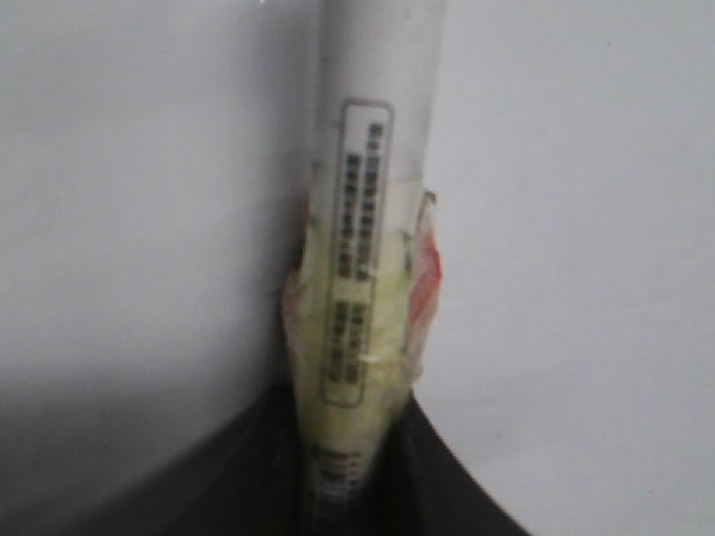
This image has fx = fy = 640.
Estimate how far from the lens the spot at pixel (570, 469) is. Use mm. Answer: 143
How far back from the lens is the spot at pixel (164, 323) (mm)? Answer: 104
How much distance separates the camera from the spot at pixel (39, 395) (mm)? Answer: 103
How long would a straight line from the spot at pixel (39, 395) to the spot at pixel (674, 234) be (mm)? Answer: 119
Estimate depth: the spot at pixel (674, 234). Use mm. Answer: 127
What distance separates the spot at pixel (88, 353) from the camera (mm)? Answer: 103
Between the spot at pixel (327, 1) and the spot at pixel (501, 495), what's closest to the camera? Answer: spot at pixel (327, 1)
